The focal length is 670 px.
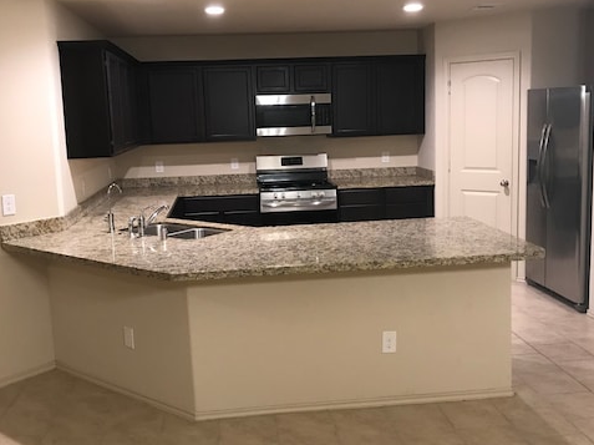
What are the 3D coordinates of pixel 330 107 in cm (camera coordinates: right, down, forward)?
(33, -111, 646)

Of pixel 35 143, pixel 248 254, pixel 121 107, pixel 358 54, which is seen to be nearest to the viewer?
pixel 248 254

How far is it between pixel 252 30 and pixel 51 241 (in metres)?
3.06

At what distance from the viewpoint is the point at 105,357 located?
3872 millimetres

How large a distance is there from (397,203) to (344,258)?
3.24m

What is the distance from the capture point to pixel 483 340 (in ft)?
11.7

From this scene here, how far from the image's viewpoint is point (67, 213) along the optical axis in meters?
4.33

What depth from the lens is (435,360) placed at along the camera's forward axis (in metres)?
3.54

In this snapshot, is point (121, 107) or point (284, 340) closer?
point (284, 340)

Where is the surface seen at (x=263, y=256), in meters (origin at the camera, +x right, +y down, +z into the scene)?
(-0.17, 0.17, 3.31)

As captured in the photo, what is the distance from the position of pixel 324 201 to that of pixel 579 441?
11.5 feet

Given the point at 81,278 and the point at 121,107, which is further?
the point at 121,107

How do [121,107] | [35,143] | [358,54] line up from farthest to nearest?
[358,54]
[121,107]
[35,143]

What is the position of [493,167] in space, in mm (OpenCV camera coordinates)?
(1754, -489, 5946)

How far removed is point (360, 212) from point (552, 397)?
3.02 meters

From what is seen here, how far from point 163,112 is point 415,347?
3.81m

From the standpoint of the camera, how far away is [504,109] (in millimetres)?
5808

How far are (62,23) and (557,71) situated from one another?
394 cm

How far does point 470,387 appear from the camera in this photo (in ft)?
11.8

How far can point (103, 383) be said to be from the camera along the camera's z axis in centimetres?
392

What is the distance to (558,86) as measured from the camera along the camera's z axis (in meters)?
5.62

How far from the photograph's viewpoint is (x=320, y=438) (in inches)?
127

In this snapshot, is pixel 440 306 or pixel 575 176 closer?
pixel 440 306
